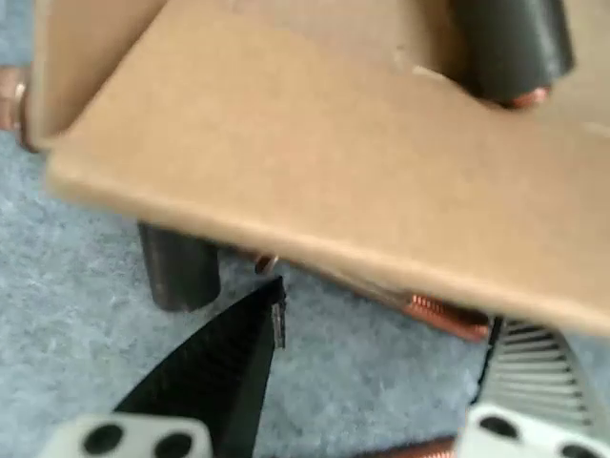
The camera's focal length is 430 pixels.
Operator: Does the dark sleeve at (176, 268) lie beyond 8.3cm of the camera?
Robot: Yes.
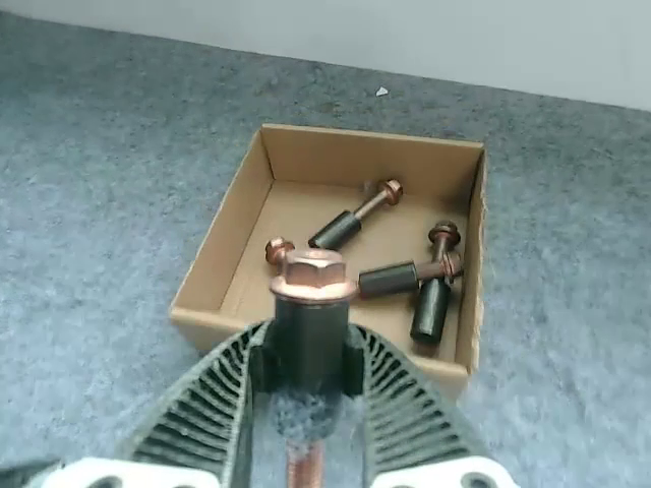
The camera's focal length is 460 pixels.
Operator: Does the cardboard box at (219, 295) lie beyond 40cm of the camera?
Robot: No.
